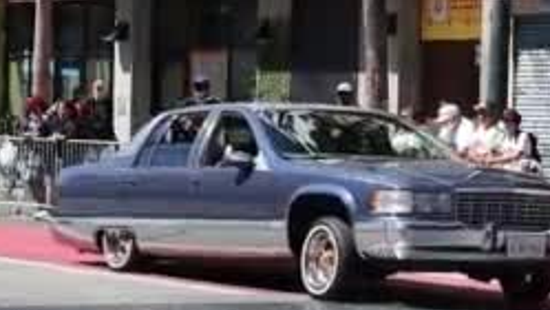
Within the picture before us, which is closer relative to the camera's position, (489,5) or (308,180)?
(308,180)

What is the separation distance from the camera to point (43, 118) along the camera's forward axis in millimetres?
27909

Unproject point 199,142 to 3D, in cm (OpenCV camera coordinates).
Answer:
(-65, -11, 1686)

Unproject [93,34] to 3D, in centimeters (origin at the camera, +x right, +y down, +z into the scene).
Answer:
(-364, -242, 3916)

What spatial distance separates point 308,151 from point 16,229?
931 cm

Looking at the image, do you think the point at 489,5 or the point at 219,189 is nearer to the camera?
the point at 219,189

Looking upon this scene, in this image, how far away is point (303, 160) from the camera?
1577 cm

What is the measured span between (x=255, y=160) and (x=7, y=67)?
85.4ft

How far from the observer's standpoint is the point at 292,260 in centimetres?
1597

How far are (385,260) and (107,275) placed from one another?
3588 mm

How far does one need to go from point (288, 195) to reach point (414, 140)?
4.59 ft

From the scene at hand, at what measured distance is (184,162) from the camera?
1694 centimetres

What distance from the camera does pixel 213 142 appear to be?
54.9 feet

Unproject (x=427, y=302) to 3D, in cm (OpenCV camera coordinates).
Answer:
(125, 121, 1588)

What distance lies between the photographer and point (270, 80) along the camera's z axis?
33179 mm

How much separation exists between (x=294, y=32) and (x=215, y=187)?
54.5 ft

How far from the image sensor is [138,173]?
17436mm

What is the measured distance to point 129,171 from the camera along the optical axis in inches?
692

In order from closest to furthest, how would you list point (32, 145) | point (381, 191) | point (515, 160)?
point (381, 191)
point (515, 160)
point (32, 145)

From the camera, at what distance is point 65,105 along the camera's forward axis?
2764cm

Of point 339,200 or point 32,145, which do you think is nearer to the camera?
point 339,200

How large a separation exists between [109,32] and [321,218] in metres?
23.5

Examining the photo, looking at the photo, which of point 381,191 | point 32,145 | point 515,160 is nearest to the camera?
point 381,191
